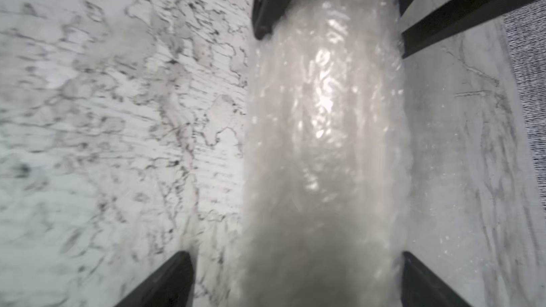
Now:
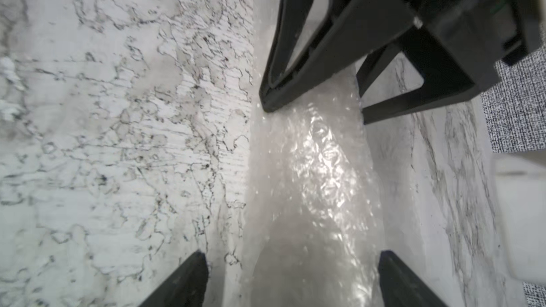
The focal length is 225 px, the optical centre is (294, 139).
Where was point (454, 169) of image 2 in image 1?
[490, 190]
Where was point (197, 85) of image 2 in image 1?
[174, 60]
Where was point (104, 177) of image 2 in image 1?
[25, 168]
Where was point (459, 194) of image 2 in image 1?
[495, 219]
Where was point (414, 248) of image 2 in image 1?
hidden
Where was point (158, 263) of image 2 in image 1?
[90, 291]
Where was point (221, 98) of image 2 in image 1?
[205, 79]
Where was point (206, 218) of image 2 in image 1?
[168, 231]
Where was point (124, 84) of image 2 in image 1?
[73, 48]
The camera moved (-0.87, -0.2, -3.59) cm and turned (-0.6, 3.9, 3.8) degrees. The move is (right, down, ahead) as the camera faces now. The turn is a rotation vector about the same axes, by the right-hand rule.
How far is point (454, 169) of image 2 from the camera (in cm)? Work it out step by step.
In image 1: (490, 190)
Lens distortion: small
Corrected for the turn = (490, 190) rotated by (0.6, -3.9, -3.8) degrees = (467, 173)
Shift in x = 467 - 454 = 13 px
Pixels from centre = 467 - 294 = 173 px
Depth = (focal length * move right - pixels from centre * move ahead) / shift = (225 * (-0.87) - 173 * (-3.59)) / 13 = (-195.75 - (-621.07)) / 13 = 425.32 / 13 = 32.7 cm
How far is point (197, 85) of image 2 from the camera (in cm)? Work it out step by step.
In image 1: (174, 60)
Lens distortion: small
Corrected for the turn = (174, 60) rotated by (0.6, -3.9, -3.8) degrees = (148, 63)
Shift in x = 148 - 197 = -49 px
Pixels from centre = 148 - 294 = -146 px
Depth = (focal length * move right - pixels from centre * move ahead) / shift = (225 * (-0.87) - (-146) * (-3.59)) / (-49) = (-195.75 - 524.14) / (-49) = -719.89 / (-49) = 14.7 cm
